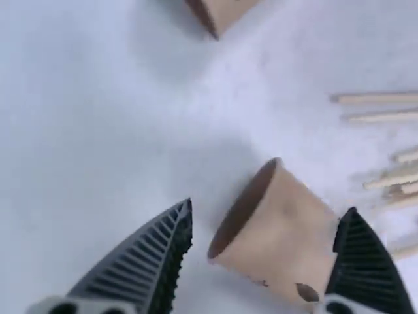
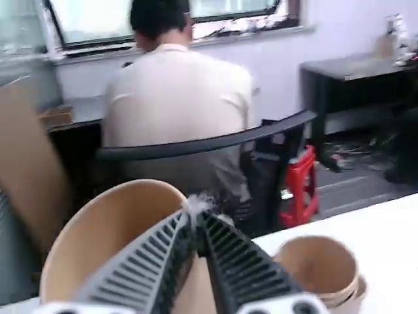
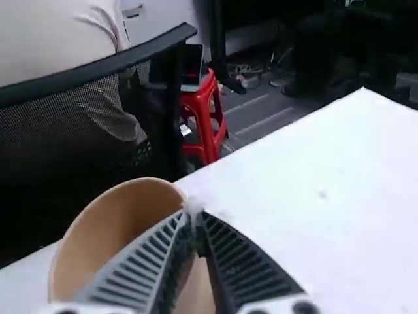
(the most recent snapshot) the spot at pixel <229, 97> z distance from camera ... 2137 millimetres.
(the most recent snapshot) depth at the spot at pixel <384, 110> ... 481 millimetres.
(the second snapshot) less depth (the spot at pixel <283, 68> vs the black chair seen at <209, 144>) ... The black chair seen at <209, 144>.
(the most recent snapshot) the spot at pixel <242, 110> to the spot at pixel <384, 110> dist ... 1525 millimetres.
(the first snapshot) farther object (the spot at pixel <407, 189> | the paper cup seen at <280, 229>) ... The spot at pixel <407, 189>.
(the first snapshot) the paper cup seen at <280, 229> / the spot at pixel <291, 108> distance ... 85 millimetres.
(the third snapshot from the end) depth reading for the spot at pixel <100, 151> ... 231 millimetres.
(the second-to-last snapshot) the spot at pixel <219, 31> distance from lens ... 2292 millimetres.
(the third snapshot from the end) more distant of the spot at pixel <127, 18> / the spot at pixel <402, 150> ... The spot at pixel <127, 18>.
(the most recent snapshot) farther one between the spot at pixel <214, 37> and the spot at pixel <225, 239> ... The spot at pixel <214, 37>.
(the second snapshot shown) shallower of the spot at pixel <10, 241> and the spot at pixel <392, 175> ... The spot at pixel <10, 241>.
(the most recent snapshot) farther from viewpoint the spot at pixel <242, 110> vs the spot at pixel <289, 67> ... The spot at pixel <289, 67>.
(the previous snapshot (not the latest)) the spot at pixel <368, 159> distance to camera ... 2162 millimetres.
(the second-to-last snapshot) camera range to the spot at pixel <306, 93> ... 2513 millimetres.
